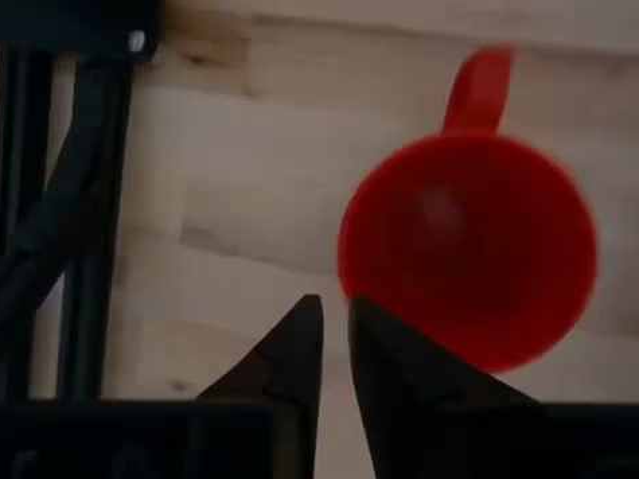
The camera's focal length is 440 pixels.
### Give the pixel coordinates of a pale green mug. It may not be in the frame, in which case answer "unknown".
unknown

### quick check: the spot at pixel (124, 454) or the spot at pixel (599, 311) closer to cam?
the spot at pixel (124, 454)

### Find a red mug and give the pixel. It may not be in the frame, in which case answer "unknown".
(471, 246)

